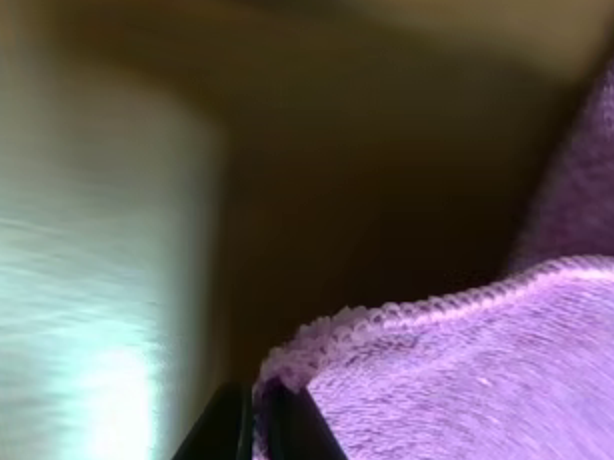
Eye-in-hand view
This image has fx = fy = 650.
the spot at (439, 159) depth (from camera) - 6.1 in
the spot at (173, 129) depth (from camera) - 5.3 in
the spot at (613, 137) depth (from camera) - 6.5 in
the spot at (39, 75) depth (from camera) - 4.8 in
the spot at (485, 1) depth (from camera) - 5.6 in
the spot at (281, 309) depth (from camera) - 6.2 in
